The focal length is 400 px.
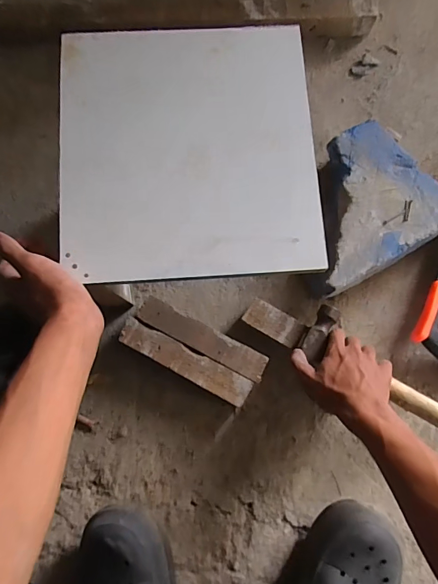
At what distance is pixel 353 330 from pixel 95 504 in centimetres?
44.9

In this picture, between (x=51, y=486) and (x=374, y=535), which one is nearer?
(x=51, y=486)

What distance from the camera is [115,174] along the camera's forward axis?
16.93 inches

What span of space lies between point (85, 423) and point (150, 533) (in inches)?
6.84

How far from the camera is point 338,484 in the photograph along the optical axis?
56.2cm

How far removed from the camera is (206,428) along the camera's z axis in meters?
0.577

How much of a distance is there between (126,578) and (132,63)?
59.2 centimetres

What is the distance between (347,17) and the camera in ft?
2.283

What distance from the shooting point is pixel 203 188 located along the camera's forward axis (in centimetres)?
43.7

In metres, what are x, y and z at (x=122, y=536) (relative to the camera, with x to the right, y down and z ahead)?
(-0.111, 0.281, 0.459)

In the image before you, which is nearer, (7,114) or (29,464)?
(29,464)

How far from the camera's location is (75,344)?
0.352m

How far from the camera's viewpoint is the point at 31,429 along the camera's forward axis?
0.294 metres

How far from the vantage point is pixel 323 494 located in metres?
0.560

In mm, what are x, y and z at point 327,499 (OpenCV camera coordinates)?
(152, 290, 559)

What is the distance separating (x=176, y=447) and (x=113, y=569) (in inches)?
6.23

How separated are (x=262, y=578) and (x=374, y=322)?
39.2 cm

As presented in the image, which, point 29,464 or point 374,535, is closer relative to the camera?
point 29,464

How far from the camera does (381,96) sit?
0.708m

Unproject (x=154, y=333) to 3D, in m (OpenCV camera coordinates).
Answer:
(-0.092, 0.058, 0.567)

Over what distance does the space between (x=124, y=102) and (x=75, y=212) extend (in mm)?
138

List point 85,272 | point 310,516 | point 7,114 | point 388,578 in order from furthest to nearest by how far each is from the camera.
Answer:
point 7,114, point 310,516, point 388,578, point 85,272

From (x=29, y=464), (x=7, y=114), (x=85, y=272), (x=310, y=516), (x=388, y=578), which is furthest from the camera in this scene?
(x=7, y=114)
